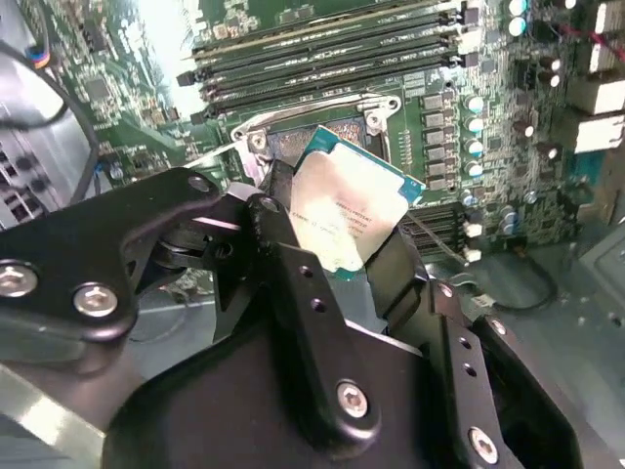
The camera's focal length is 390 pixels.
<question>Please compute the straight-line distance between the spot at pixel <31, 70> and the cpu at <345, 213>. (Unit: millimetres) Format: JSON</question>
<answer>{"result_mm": 202}</answer>
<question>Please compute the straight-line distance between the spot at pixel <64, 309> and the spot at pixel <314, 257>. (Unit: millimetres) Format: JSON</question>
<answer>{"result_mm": 53}</answer>
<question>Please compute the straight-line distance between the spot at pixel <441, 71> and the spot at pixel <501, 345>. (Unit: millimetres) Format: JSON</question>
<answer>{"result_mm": 165}</answer>
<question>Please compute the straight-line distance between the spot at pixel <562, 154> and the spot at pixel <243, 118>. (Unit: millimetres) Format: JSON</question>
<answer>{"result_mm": 198}</answer>
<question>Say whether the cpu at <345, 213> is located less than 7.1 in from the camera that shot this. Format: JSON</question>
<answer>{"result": true}</answer>
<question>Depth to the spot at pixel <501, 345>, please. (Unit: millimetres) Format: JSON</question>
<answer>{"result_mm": 105}</answer>
